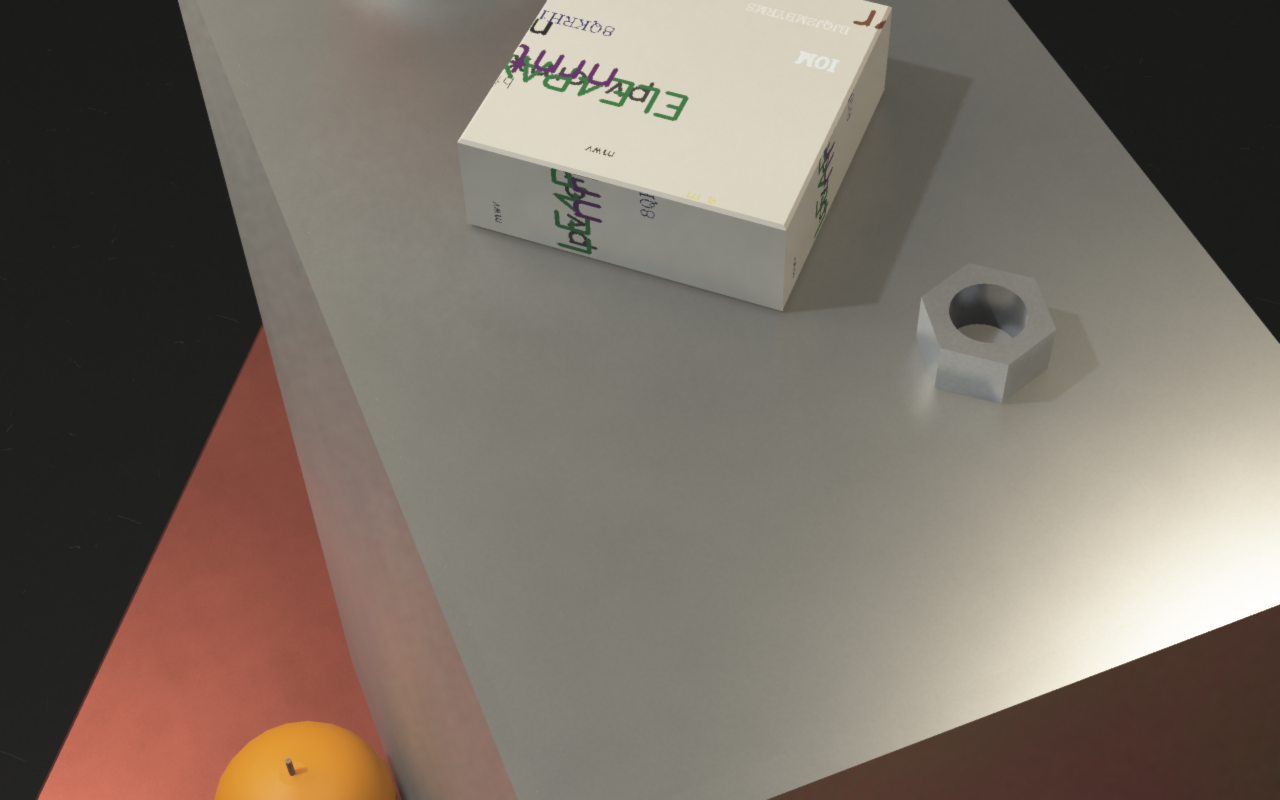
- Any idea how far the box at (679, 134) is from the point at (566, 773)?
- Around 14.8 cm.
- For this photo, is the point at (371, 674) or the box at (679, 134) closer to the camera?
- The box at (679, 134).
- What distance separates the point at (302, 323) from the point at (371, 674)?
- Around 26.7 cm.
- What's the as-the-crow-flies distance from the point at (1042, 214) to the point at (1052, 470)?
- Around 7.4 cm.
